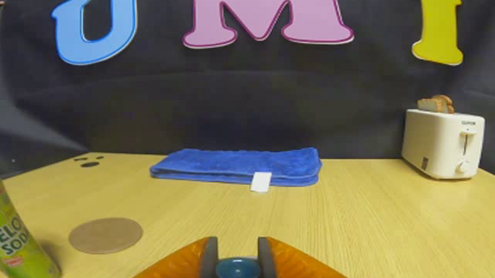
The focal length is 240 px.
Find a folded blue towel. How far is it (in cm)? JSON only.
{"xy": [238, 165], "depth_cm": 48.2}
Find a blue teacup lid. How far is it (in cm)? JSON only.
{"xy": [236, 271], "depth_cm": 10.7}
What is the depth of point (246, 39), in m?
0.431
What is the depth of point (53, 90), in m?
0.482
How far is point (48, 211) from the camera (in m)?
0.289
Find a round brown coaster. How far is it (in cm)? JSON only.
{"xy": [105, 234], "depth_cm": 24.8}
